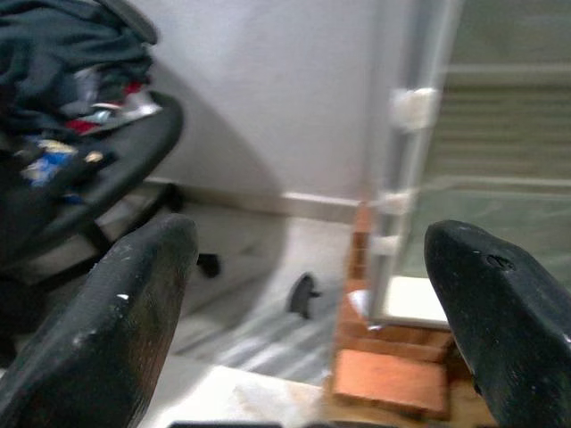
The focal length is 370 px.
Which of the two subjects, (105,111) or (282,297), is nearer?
(105,111)

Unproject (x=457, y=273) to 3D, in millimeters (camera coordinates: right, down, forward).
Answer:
(40, 14, 84)

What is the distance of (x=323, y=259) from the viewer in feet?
3.298

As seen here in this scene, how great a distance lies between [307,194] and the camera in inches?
41.50

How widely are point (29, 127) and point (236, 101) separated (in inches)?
17.99

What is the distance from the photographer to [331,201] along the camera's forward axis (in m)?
1.039

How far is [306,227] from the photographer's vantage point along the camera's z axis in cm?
108.9

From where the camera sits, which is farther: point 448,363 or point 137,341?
point 448,363

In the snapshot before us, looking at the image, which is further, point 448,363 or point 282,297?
point 282,297

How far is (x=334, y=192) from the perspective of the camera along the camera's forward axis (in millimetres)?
1019

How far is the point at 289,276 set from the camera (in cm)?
97.9

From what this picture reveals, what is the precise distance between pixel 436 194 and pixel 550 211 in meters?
0.162

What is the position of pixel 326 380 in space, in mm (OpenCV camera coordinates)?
(87, 365, 793)

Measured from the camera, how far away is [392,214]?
17.32 inches

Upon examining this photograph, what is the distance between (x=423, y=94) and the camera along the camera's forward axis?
0.326 meters

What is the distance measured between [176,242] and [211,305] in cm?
90.6

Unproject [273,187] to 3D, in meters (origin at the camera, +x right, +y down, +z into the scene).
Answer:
(-0.039, -0.081, 1.068)

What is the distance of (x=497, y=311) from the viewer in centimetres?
6.9

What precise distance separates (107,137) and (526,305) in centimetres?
72.0

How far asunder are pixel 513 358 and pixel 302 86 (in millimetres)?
839

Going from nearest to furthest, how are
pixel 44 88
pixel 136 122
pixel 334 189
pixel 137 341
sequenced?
1. pixel 137 341
2. pixel 44 88
3. pixel 136 122
4. pixel 334 189

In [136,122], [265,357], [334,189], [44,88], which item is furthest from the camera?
[334,189]
